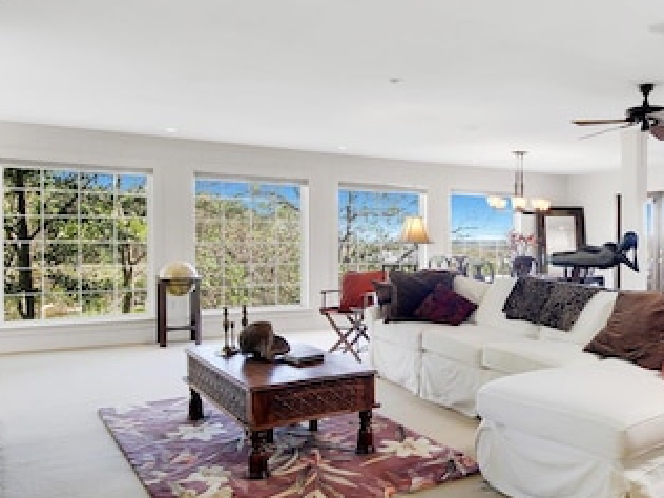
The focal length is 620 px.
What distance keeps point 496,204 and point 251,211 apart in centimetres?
337

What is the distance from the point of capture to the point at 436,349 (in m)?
4.51

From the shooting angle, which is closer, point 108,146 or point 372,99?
point 372,99

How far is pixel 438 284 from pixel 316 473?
2.42 metres

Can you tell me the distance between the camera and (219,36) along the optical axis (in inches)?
155

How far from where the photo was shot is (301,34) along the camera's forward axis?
380 cm

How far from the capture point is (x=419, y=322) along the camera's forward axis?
5.02 meters

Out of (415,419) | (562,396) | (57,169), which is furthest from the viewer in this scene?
(57,169)

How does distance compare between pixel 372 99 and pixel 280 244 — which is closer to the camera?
pixel 372 99

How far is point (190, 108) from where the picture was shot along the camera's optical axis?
19.7ft

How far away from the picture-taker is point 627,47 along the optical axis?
3.62 metres

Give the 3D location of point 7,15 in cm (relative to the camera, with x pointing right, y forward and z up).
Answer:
(-172, 385, 128)

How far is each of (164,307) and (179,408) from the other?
9.61 feet

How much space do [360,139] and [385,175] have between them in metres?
1.70

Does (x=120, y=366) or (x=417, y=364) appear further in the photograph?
(x=120, y=366)

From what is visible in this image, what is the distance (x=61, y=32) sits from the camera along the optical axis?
4080mm

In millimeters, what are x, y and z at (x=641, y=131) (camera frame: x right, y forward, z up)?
(2565, 4794, 982)

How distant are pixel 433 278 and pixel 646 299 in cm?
210

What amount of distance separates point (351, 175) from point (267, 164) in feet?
3.85

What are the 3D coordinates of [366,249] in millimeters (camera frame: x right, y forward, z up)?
(540, 8957, -1)

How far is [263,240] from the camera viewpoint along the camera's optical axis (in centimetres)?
835

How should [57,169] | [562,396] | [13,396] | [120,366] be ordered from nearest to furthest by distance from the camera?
[562,396] → [13,396] → [120,366] → [57,169]

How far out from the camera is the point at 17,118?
22.8ft
